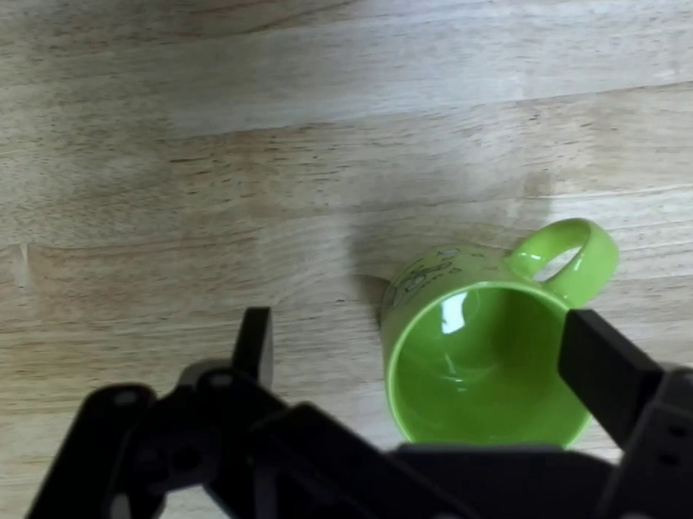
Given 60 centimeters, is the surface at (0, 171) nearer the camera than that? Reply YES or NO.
YES.
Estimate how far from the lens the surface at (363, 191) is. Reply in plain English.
Roughly 30.4 centimeters.
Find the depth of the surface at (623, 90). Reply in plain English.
Roughly 29.0 centimeters from the viewpoint.
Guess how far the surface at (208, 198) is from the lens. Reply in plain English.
Looks like 30.7 centimeters.
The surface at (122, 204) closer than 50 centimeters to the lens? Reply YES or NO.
YES.
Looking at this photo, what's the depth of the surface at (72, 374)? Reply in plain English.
33.1 centimeters, roughly.
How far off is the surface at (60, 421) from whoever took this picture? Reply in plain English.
About 33.7 centimeters from the camera.
